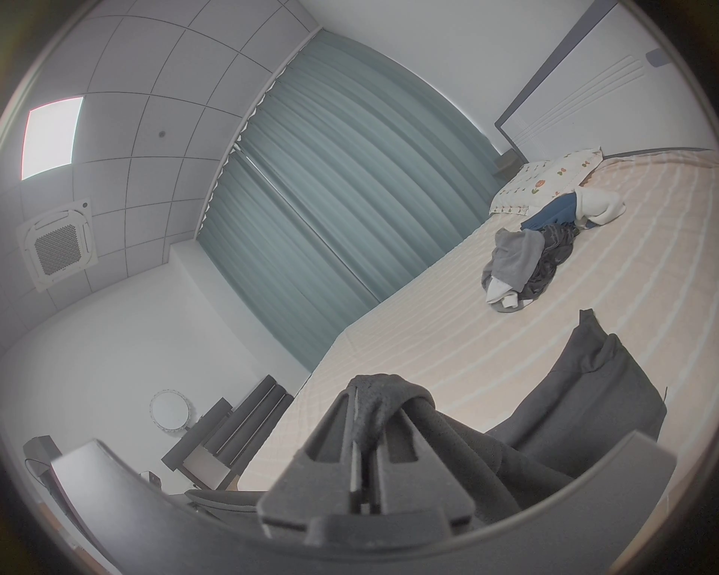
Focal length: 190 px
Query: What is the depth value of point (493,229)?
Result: 90.8 centimeters
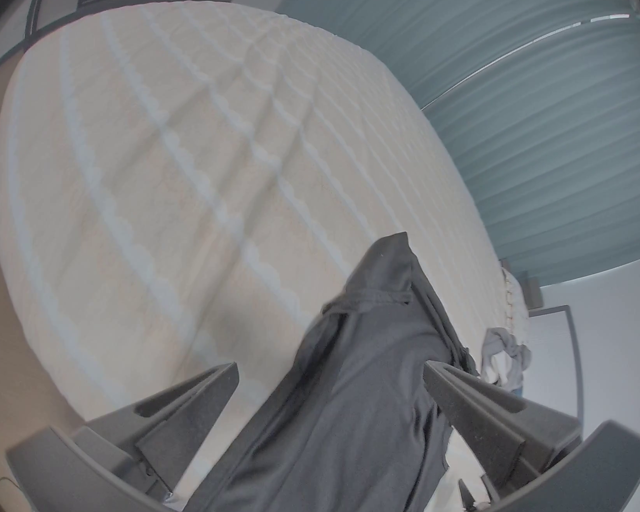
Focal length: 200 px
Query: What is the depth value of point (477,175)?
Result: 113.2 centimeters
